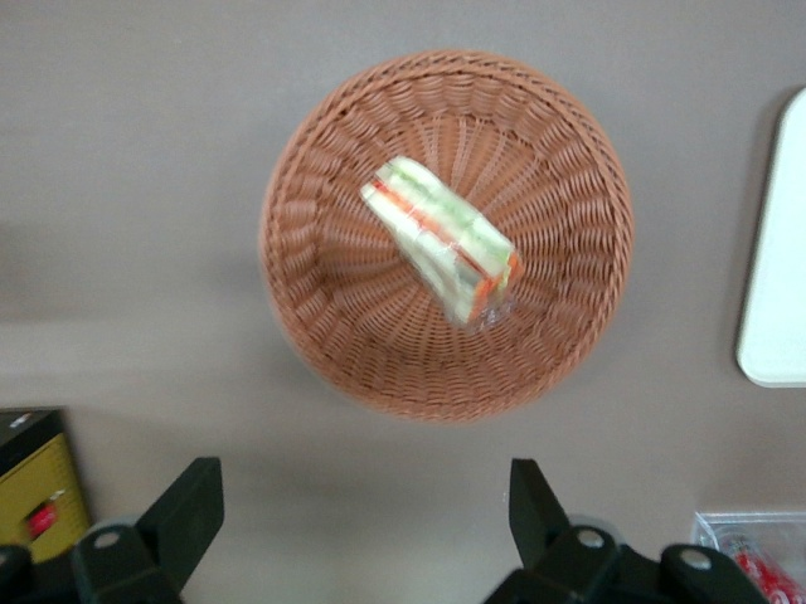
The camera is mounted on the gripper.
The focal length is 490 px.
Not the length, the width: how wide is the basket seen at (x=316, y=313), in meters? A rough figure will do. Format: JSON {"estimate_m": 0.29}
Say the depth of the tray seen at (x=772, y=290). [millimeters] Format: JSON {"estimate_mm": 440}
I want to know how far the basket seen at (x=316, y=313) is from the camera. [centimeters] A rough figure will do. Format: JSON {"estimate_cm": 42}
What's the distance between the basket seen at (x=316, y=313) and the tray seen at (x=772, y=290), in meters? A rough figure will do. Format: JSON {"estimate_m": 0.41}
